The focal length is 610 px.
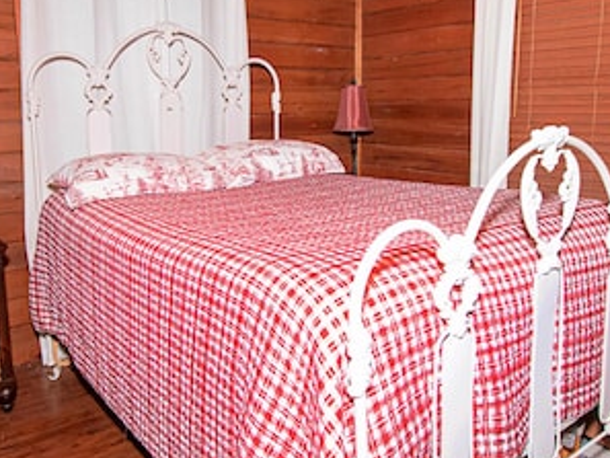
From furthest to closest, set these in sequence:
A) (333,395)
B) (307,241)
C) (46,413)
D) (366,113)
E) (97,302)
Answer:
(366,113)
(46,413)
(97,302)
(307,241)
(333,395)

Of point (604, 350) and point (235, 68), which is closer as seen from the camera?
point (604, 350)

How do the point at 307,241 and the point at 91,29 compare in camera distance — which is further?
the point at 91,29

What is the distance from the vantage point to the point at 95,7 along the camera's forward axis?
9.05 feet

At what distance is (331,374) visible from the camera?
44.9 inches

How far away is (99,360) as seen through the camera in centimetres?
206

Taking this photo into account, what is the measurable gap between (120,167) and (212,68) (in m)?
1.00

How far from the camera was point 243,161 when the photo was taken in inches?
112

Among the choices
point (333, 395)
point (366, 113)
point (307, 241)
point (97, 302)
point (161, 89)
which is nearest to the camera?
point (333, 395)

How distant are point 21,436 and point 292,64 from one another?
2445mm

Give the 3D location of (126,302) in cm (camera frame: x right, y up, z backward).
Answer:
(-54, -22, -181)

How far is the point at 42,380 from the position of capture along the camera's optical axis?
8.91 feet

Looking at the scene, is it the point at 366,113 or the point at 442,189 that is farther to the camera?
the point at 366,113

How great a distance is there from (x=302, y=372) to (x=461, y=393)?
373mm

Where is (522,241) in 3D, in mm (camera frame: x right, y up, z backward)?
(555, -27, -1631)

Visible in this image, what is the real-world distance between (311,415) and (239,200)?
130 cm

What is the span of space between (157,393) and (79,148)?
1538 millimetres

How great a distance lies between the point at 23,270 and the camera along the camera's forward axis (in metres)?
2.80

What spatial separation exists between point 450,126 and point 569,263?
1.94m

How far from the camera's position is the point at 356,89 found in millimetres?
3515

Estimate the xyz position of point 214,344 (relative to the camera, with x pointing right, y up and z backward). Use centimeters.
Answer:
(-21, -26, -140)

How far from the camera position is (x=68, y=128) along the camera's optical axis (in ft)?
9.06

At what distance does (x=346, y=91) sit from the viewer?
3542 millimetres
